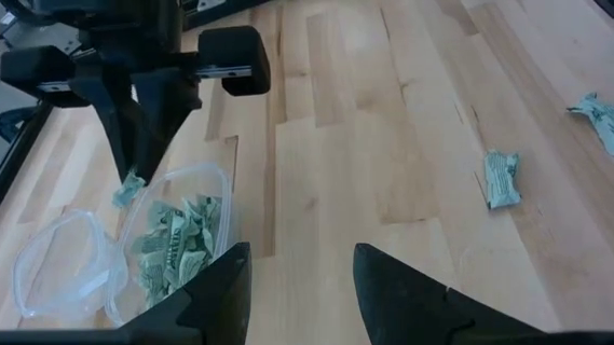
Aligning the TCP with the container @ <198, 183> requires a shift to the left.
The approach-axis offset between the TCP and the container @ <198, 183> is 10in.
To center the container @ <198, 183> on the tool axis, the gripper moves 4in left and 2in down.
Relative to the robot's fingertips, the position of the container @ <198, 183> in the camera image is higher.
